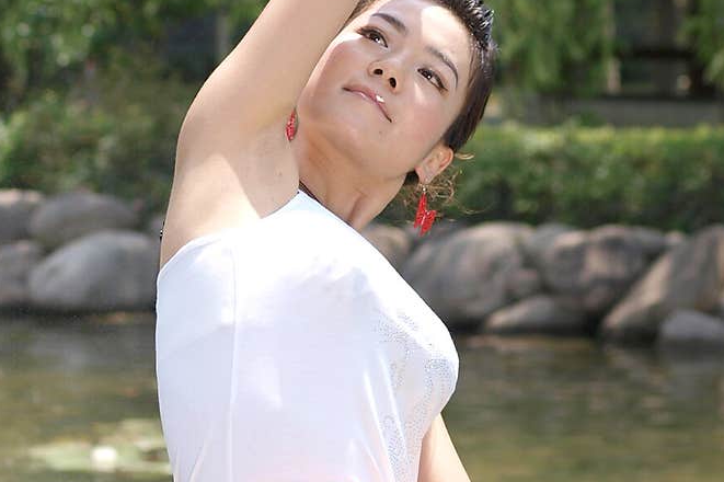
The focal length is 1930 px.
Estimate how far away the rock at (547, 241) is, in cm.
1077.3
